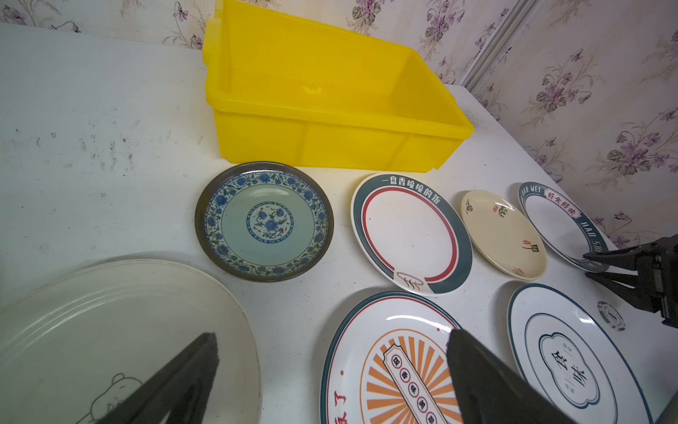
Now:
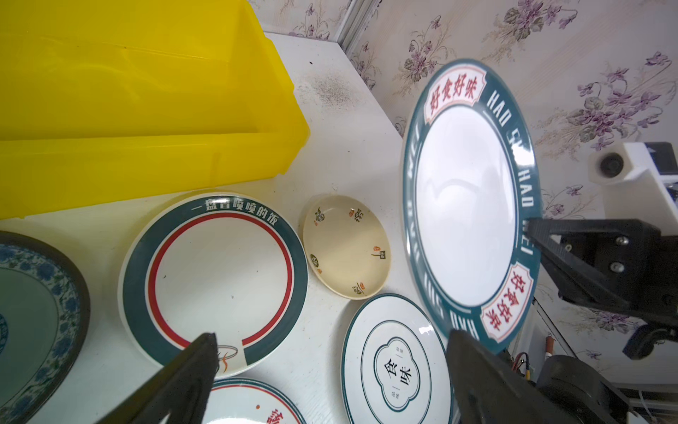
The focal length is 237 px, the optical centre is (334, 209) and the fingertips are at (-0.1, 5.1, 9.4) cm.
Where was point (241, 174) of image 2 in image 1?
[409, 163]
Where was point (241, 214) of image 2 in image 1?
[412, 192]
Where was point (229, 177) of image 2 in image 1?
[400, 165]
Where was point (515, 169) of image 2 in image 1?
out of view
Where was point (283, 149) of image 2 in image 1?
[450, 142]
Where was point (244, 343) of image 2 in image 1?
[426, 280]
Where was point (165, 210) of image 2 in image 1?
[369, 176]
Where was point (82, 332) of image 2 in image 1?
[330, 232]
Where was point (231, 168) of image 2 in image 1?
[407, 155]
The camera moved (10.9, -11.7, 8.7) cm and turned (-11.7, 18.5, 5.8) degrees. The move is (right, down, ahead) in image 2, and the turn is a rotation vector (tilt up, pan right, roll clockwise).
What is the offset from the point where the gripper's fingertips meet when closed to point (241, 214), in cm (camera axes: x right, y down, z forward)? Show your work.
In image 1: (412, 192)
Lens distortion: small
Corrected for the turn = (412, 192) rotated by (11.7, -18.5, -5.8) degrees = (330, 140)
Parallax in x = 330 - 241 = 89 px
Pixels from centre = 330 - 334 = -4 px
Depth = (focal length * move right - pixels from centre * move ahead) / parallax = (237 * 10.9 - (-4) * 8.7) / 89 = (2583.3 - (-34.8)) / 89 = 2618.1 / 89 = 29.4 cm
Right of the camera = (x - centre x) * depth / focal length = (241 - 334) * 29.4 / 237 = -11.5 cm
Down from the camera = (y - centre y) * depth / focal length = (214 - 209) * 29.4 / 237 = 0.6 cm
From the fingertips = (right, down, depth) - fingertips = (-11.5, 0.6, 29.4) - (-0.1, 5.1, 9.4) = (-11.4, -4.5, 20.0) cm
Would closing now pinch that exact spot? no
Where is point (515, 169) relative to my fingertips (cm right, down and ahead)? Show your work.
In image 1: out of view, so can't triangulate
Depth by eye: about 20.2 cm
Right of the camera: about 15.4 cm
Down from the camera: about -3.1 cm
From the fingertips = (right, down, depth) - fingertips = (15.4, -3.1, 20.2) - (-0.1, 5.1, 9.4) = (15.5, -8.2, 10.8) cm
Would closing now pinch that exact spot? no
